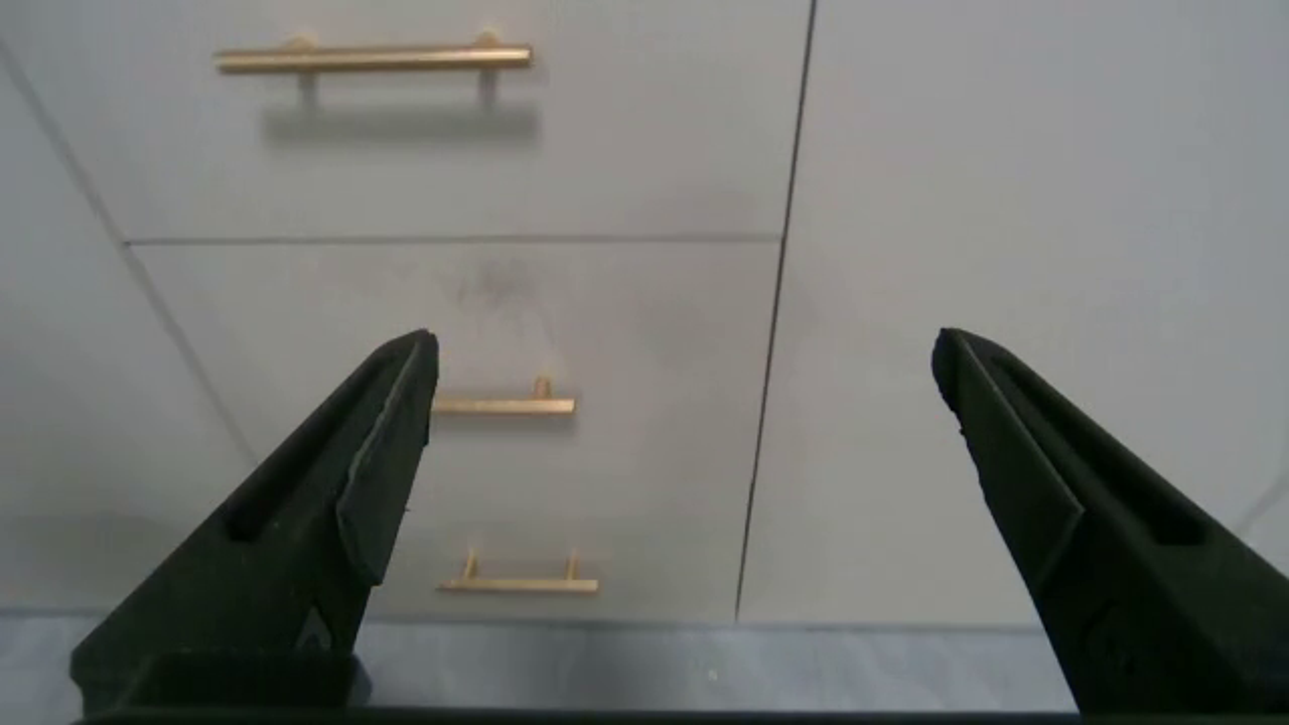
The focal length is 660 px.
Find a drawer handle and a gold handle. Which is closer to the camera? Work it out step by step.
Drawer handle: at (570, 585), depth ≈ 64.1 cm
Gold handle: at (486, 57), depth ≈ 30.3 cm
Depths: 30.3 < 64.1
Answer: gold handle
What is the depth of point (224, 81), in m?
0.33
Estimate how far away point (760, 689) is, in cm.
71.0
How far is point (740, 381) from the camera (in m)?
0.48
